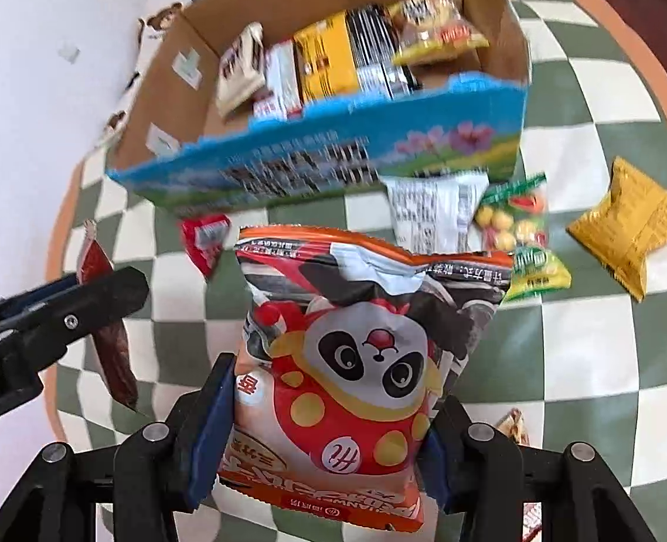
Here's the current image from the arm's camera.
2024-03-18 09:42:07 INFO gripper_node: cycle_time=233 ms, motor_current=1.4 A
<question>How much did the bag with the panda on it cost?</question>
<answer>Can't tell from the photo</answer>
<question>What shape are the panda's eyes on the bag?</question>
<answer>Round</answer>
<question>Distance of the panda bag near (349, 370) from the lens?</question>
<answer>Around 0.086 meters.</answer>
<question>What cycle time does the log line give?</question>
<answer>233 ms</answer>
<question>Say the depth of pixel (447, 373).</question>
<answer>0.083 meters, roughly.</answer>
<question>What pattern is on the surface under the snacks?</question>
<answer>A green and white checkered pattern</answer>
